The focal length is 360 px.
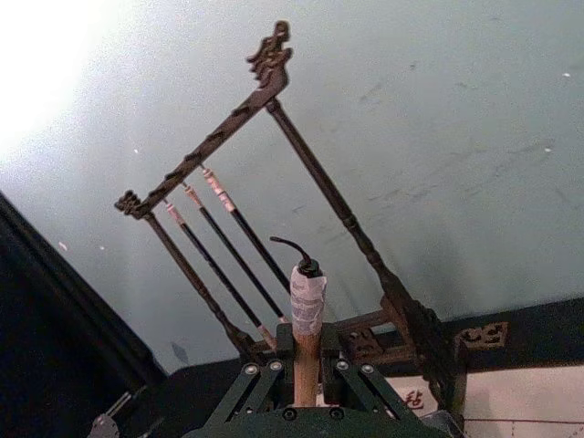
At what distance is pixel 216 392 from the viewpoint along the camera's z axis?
69.2 centimetres

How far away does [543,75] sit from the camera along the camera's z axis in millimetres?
292

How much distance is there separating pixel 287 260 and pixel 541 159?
34.4 centimetres

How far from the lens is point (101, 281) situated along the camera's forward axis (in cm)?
93.0

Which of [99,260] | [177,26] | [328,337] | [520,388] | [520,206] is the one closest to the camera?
[328,337]

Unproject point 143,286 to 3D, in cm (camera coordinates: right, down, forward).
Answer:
(-33.9, 15.5, 83.0)

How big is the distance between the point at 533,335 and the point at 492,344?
3.8 centimetres

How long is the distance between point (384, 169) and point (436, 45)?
0.432ft

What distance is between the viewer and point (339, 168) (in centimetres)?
42.7

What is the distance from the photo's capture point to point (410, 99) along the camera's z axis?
35.1cm

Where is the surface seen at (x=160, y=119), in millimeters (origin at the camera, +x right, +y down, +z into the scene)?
(-195, -151, 538)

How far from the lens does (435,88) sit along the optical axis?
33.5 cm

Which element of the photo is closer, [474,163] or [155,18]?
[474,163]

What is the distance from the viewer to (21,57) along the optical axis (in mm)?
637

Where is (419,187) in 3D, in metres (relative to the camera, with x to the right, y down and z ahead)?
(0.141, -0.035, 0.391)

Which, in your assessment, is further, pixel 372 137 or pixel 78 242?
pixel 78 242

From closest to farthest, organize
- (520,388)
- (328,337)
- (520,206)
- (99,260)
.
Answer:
(328,337), (520,388), (520,206), (99,260)

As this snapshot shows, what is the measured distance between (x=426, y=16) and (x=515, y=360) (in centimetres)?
32.6

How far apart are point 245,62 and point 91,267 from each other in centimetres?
74.4

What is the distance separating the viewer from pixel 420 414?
13.79 inches

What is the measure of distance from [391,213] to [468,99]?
0.484 feet

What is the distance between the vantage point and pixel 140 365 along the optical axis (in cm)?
97.8
